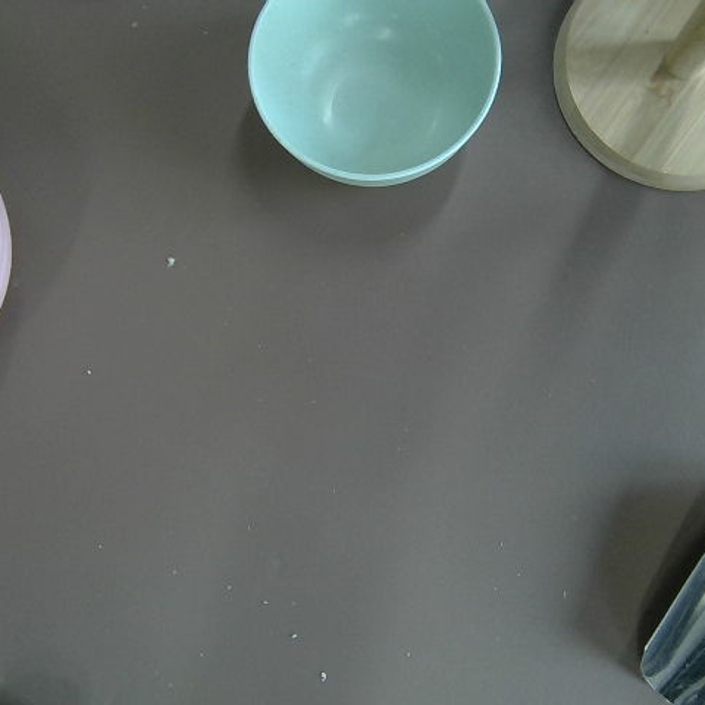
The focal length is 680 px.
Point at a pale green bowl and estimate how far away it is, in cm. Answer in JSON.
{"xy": [370, 88], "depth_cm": 40.6}
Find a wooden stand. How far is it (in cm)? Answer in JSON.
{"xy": [683, 94], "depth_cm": 39.5}
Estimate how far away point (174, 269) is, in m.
0.411
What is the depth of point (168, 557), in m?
0.390
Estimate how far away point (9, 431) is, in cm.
40.4
